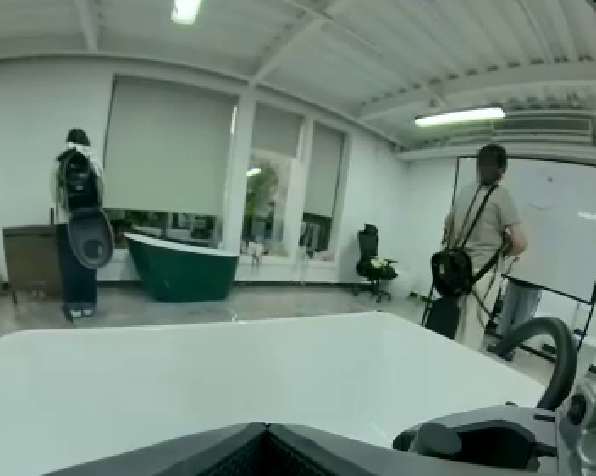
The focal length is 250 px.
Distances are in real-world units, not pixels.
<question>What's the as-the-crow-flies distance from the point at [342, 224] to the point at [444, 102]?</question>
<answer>7.7 ft</answer>
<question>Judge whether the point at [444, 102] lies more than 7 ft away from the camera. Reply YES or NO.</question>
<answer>YES</answer>
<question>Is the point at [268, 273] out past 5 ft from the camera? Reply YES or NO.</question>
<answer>YES</answer>
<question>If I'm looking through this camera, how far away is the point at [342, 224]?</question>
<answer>14.6 ft</answer>
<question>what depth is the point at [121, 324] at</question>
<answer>5.6 ft</answer>
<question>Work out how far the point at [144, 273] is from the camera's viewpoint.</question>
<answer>7.7 ft</answer>
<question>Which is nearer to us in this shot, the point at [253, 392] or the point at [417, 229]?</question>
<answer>The point at [253, 392]</answer>
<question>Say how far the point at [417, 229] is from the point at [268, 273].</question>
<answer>9.8 ft</answer>
